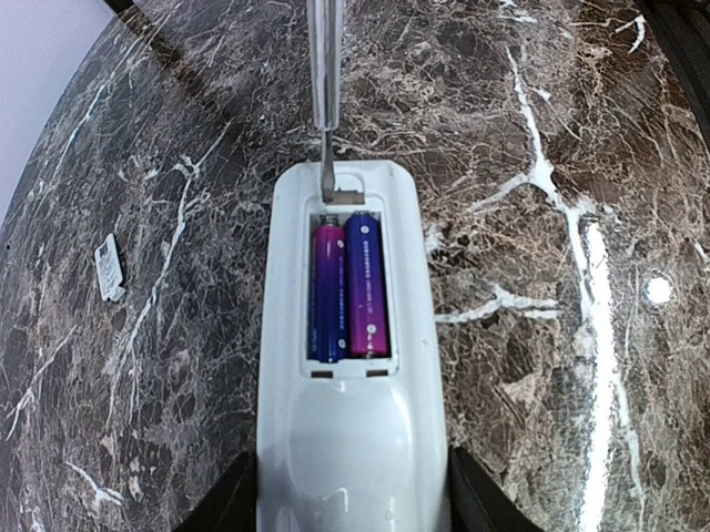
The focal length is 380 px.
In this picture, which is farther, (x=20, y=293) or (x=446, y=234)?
(x=20, y=293)

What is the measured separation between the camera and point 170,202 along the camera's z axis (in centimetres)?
24.4

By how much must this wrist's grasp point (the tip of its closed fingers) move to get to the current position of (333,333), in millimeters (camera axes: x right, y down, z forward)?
(-6, -37, 6)

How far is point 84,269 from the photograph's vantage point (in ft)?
0.842

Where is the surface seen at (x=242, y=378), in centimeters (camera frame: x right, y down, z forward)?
(-5.3, 5.7, 18.5)

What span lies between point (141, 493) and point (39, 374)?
15.7 centimetres

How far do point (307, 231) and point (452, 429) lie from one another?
4.08 inches

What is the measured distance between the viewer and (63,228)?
0.289m

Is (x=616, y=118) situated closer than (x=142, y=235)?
Yes

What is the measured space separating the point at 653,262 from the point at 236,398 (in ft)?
0.714

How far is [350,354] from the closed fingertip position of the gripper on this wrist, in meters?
0.032

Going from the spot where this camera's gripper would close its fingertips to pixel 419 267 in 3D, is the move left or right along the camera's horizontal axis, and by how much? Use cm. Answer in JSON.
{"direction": "right", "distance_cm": 1.9}

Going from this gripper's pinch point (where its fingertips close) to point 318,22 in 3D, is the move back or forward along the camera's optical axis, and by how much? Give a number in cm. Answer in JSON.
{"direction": "back", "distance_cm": 2.2}

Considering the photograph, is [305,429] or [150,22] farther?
[150,22]

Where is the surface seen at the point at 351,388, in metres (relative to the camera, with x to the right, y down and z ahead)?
(0.001, 0.029, 0.088)

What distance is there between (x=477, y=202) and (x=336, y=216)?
0.092 metres

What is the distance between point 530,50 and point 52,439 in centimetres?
44.5

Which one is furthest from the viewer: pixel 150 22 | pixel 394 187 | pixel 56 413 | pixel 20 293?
pixel 150 22

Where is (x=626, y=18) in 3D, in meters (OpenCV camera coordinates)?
(0.206, -0.183, 0.183)

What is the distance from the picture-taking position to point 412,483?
77 millimetres

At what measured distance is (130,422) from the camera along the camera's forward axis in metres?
0.197

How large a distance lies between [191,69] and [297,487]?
1.148 ft

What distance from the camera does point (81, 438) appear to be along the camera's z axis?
0.206m

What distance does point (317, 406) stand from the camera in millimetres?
87

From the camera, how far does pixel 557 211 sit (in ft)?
0.534

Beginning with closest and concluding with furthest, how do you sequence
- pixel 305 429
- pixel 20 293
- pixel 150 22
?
1. pixel 305 429
2. pixel 20 293
3. pixel 150 22

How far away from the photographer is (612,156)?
0.527 ft
